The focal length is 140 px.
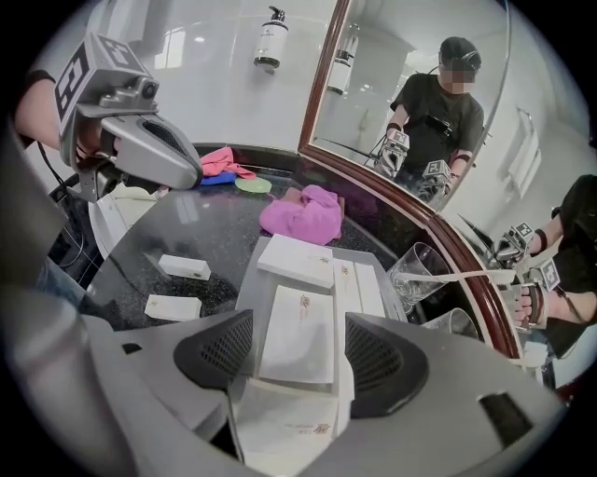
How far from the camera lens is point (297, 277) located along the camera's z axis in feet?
0.49

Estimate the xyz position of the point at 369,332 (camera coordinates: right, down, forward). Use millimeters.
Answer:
(37, 49, 63)

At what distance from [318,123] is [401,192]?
0.903 ft

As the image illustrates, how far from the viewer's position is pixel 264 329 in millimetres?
111

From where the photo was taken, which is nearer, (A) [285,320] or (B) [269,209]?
(A) [285,320]

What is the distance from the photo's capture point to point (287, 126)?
0.33 m

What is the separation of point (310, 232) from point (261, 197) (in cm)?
18.1

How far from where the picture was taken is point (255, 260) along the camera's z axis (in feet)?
0.53

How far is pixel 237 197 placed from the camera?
12.93 inches

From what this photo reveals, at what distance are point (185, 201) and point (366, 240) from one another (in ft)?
1.46

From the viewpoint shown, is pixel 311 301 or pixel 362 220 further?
pixel 362 220

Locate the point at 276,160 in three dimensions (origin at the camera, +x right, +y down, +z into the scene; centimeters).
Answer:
(-7.6, -25.6, 40.3)

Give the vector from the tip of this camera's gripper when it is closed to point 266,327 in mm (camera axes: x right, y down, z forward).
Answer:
(-24, 24, 6)

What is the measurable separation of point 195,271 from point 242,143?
40.2 cm

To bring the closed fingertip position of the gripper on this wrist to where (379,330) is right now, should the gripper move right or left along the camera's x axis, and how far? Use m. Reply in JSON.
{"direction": "right", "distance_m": 0.048}

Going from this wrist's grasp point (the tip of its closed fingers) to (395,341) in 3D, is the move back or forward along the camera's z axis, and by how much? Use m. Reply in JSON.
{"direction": "back", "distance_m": 0.060}

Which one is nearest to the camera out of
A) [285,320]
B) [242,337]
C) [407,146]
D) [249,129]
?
[242,337]

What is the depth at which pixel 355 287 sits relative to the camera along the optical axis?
15.4 centimetres

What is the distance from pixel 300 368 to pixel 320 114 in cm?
48.4

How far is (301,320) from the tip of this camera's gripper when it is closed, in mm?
27

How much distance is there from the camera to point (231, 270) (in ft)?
0.64

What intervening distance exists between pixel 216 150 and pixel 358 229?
475mm

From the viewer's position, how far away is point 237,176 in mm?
394

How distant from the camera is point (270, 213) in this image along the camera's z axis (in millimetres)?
264

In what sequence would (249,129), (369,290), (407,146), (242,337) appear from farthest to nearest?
(249,129)
(407,146)
(369,290)
(242,337)

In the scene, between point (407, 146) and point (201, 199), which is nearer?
point (407, 146)

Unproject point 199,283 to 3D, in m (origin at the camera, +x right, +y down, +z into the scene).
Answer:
(-0.142, 0.059, 0.167)
